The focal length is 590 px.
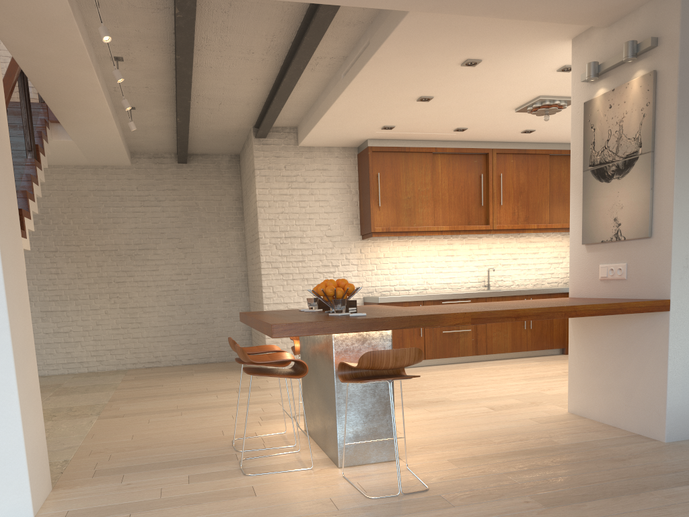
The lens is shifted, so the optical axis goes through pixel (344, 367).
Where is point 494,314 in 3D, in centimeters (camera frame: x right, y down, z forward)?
(85, -31, 333)

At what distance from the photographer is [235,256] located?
8.77 metres

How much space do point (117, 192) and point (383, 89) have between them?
4607 millimetres

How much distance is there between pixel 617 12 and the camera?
375 centimetres

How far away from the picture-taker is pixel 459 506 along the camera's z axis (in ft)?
9.46

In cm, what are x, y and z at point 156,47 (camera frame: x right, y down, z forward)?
(-151, -257, 470)

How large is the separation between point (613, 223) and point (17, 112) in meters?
5.20

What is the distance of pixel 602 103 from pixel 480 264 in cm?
414

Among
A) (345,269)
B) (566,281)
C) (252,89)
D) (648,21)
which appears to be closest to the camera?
(648,21)

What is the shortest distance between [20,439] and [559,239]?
7.59m

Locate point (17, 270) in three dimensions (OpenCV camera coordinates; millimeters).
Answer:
(-1702, -507, 3050)

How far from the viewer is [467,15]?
12.1ft

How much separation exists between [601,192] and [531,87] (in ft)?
6.08

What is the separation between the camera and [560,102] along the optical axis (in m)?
5.76

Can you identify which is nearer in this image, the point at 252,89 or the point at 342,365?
the point at 342,365

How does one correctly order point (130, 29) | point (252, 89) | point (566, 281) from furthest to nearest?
point (566, 281), point (252, 89), point (130, 29)

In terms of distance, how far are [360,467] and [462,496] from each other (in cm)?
74

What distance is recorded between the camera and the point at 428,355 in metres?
7.47

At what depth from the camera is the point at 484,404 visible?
5157 millimetres

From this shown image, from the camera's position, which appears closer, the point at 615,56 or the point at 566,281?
the point at 615,56

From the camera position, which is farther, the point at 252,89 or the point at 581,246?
the point at 252,89

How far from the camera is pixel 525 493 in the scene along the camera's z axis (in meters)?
3.01

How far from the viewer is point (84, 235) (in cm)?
818
